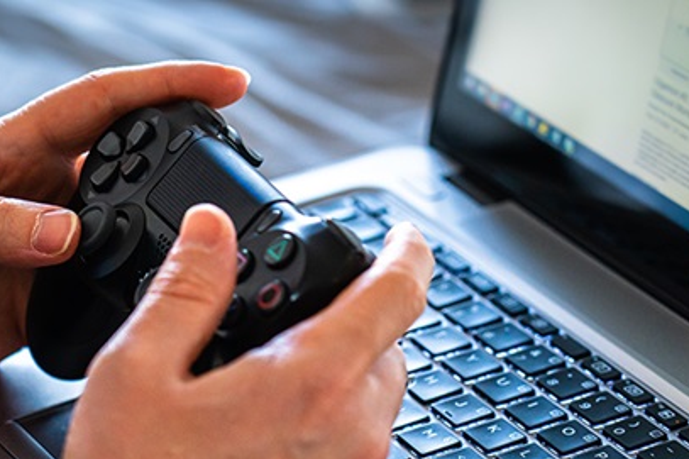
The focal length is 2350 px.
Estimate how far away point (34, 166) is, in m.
0.96
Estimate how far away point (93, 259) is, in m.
0.89
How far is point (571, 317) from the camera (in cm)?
101.8
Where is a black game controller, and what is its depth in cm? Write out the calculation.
Location: (149, 224)
Endpoints: (38, 271), (349, 231)
Span in pixels = √((349 − 38)² + (271 − 231)²) = 314 px
Actual span ≈ 11.8 cm
Depth = focal length × actual span ÷ span in pixels = 2350 × 11.8 ÷ 314 = 88.3 cm
